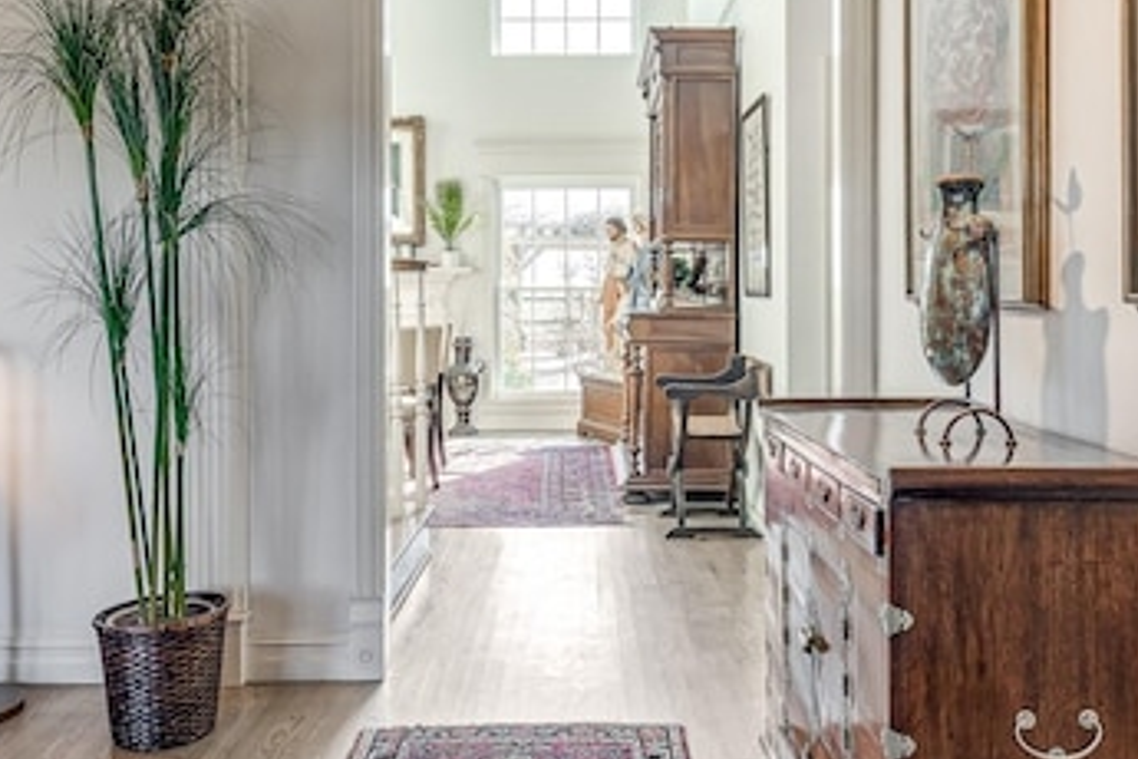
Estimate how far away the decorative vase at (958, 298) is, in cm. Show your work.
Opposite edges: (967, 175), (967, 394)
True size ≈ 35.2 cm
Apparent size = 394 - 175 = 219 px
Focal length ≈ 1110 px
Depth = focal length × true size / apparent size = 1110 × 35.2 / 219 = 178.4 cm
